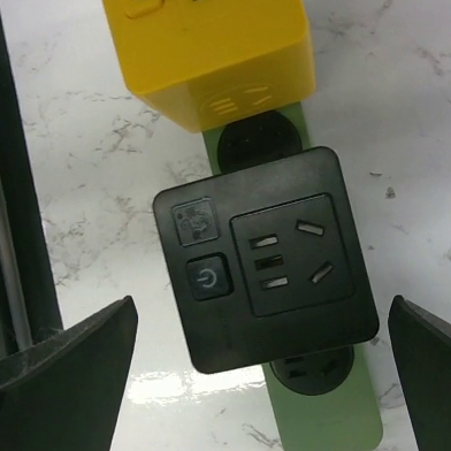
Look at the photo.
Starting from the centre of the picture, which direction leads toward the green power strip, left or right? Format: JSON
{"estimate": "right"}

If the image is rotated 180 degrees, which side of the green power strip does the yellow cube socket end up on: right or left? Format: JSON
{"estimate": "right"}

